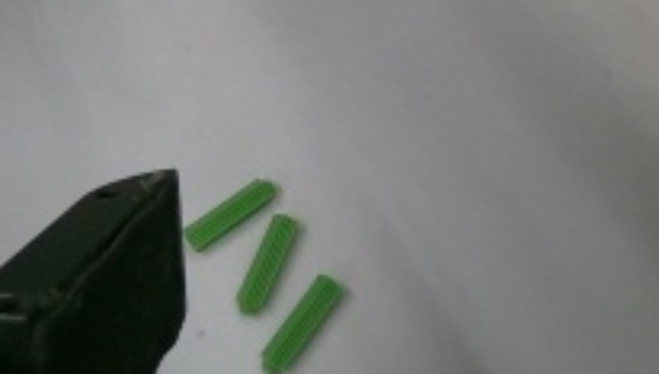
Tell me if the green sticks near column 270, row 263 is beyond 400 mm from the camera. No.
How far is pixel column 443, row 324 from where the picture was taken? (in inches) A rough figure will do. The camera is 6 in from pixel column 443, row 324.
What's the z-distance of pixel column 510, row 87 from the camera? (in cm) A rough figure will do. Roughly 19 cm.
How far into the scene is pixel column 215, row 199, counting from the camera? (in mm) It's roughly 191 mm from the lens.
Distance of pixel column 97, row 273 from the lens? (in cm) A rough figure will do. Its depth is about 8 cm.
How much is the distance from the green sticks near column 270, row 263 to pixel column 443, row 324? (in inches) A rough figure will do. I'd say 2 in.
